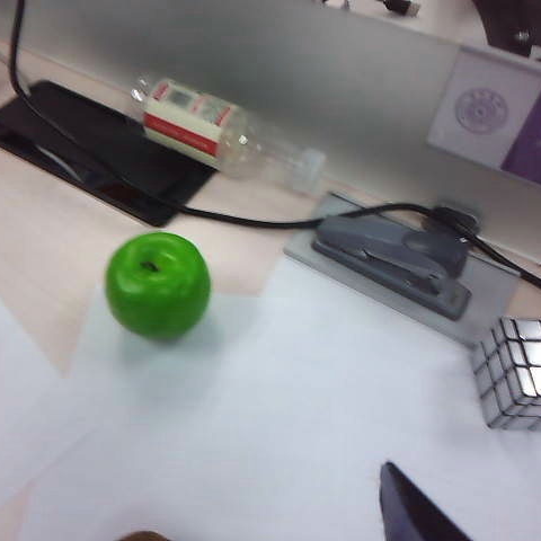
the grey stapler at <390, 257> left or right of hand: Right
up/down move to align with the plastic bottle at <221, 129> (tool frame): 6 centimeters down
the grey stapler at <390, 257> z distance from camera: 42 centimeters
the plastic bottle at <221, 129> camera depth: 48 centimeters
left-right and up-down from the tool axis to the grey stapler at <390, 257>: 14 centimeters right; 13 centimeters down
